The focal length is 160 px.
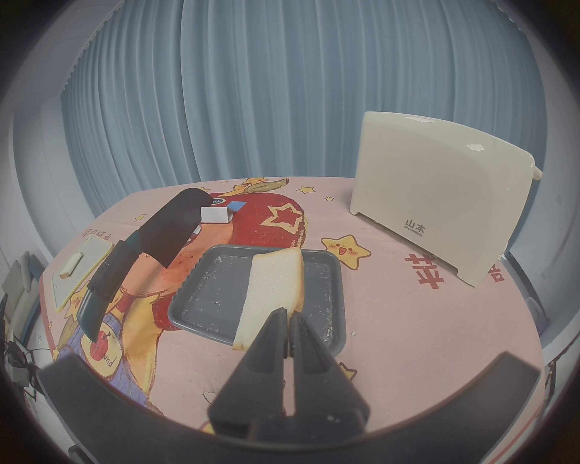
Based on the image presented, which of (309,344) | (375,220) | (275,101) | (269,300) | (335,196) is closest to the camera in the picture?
(309,344)

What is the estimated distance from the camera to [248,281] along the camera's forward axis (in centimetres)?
15.2

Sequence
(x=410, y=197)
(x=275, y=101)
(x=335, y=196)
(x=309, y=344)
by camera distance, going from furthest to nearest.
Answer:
(x=275, y=101) > (x=335, y=196) > (x=410, y=197) > (x=309, y=344)

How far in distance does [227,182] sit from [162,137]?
977 mm

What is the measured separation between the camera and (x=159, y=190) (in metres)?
0.484

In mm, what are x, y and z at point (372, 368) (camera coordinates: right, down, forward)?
(60, 99, 83)

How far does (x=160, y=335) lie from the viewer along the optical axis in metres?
0.104

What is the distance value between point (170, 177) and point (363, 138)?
1.389 meters

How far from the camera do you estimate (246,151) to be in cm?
88.3

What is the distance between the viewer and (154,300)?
134 mm

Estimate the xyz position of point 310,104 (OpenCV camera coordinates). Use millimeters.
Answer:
(104, -647, 659)

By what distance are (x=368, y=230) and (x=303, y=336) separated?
7.44 inches

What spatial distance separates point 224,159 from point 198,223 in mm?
830

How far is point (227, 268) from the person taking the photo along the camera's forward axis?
0.168m

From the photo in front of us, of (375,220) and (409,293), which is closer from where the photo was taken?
(409,293)

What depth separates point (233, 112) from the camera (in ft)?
2.468

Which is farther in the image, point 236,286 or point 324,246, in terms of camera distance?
point 324,246

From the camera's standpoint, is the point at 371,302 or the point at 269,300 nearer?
the point at 269,300

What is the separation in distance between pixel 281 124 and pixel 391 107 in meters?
0.603

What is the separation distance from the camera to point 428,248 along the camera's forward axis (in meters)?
0.154

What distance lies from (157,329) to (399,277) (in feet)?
0.826

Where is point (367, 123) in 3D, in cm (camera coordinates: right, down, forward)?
(10.0, -14.0, 16.5)

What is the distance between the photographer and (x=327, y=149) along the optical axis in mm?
780
